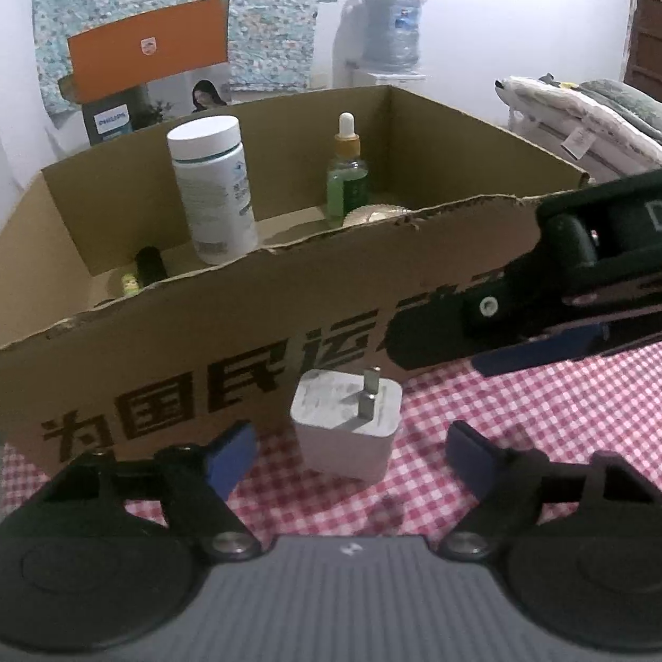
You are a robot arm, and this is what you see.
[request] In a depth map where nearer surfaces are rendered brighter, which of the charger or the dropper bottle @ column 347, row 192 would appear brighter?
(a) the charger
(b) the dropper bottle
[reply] a
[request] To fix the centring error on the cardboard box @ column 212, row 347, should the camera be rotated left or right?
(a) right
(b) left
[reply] b
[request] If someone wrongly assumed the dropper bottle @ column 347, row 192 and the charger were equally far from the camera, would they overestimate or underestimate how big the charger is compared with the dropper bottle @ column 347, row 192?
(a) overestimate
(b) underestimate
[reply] a
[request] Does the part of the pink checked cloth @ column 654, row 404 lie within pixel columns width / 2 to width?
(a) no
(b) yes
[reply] b
